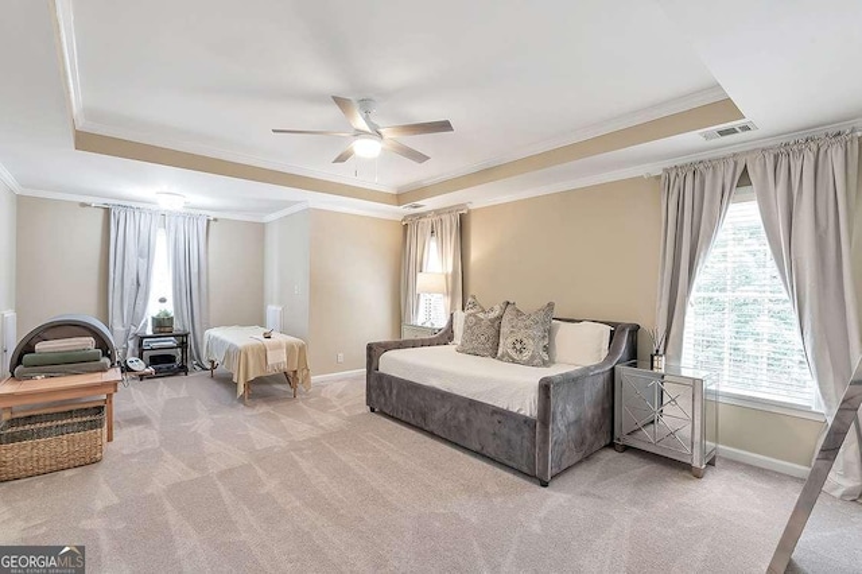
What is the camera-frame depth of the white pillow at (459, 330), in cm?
466.8
